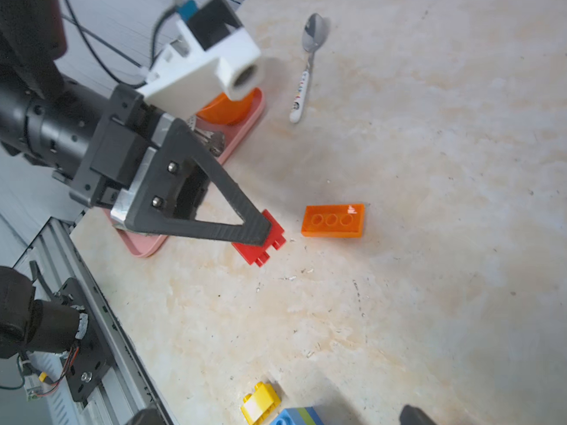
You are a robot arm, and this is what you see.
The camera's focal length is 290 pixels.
If the camera fired its flash, would the orange brick at (333,220) catch more of that light than the red brick at (272,239)? -> no
A laser rangefinder at the camera fires one pulse that strikes both the orange brick at (333,220) and the red brick at (272,239). Does the reflection off the orange brick at (333,220) come back later? -> yes
